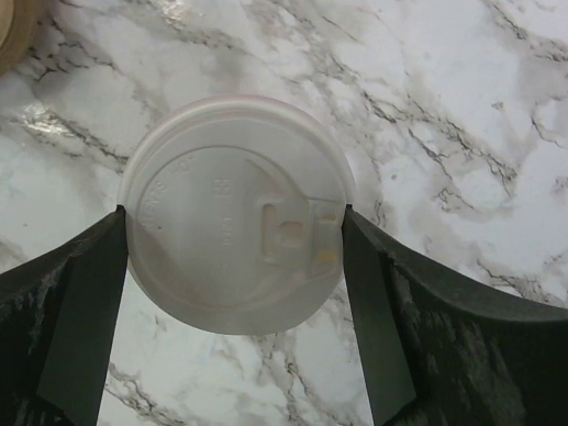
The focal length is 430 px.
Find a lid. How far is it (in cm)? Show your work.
Location: (236, 189)
Opposite edges: (214, 330), (251, 97)
Size in the image = sqrt((251 - 214)^2 + (330 - 97)^2) = 236 px
Actual size: about 8.6 cm
Depth = focal length * actual size / size in the image = 430 * 8.6 / 236 = 15.7 cm
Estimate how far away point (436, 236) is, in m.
0.308
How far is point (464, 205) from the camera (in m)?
0.304
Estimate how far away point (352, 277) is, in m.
0.132
